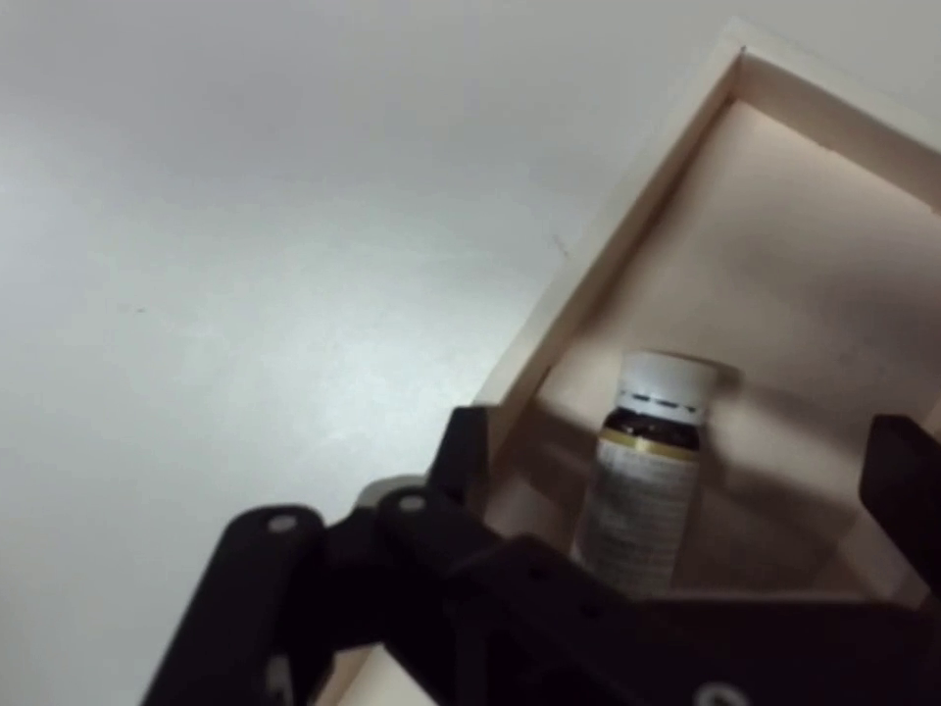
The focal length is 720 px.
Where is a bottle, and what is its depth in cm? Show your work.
Position in the image: (644, 483)
Edges: (595, 463), (696, 487)
Size in pixels = √((696 - 595)² + (487 - 463)²) = 104 px
True size ≈ 2.4 cm
Depth = focal length × true size / size in pixels = 720 × 2.4 / 104 = 16.6 cm
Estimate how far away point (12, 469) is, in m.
0.209
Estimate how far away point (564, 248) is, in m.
0.187
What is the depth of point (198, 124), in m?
0.203
